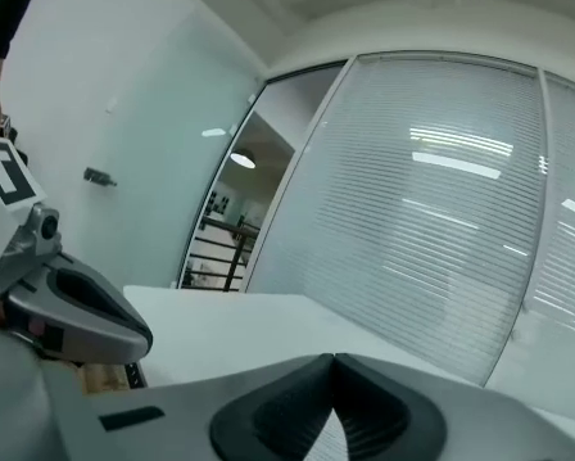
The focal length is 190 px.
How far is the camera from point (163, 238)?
149.3 centimetres

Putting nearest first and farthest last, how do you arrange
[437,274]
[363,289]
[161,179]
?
[437,274]
[363,289]
[161,179]

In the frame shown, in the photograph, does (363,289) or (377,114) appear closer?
(363,289)

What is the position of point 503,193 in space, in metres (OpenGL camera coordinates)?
(0.690, 0.160, -0.397)

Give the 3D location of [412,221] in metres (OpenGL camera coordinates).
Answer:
(0.427, 0.043, -0.583)

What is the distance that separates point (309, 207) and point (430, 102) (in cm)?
74.4

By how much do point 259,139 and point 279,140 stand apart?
247 millimetres

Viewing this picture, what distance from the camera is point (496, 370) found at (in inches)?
10.11

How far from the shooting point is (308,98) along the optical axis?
1.943m

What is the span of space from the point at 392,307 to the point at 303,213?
549 millimetres

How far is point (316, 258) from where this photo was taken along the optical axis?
2.558 feet

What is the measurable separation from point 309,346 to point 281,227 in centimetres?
63.9

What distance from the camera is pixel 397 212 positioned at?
24.73 inches

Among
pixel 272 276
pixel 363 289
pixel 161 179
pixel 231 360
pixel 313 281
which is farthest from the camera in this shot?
pixel 161 179

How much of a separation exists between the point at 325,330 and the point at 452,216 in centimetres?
55.3

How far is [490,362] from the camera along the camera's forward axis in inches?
11.11

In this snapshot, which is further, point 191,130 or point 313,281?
point 191,130

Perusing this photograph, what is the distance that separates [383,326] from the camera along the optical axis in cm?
53.7

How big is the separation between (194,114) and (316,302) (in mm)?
1573

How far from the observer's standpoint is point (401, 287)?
54.3 cm

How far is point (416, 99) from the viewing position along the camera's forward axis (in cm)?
70.7

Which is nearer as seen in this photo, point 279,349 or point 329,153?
point 279,349

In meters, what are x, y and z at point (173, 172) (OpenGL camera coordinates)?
(-0.861, 0.445, -1.427)
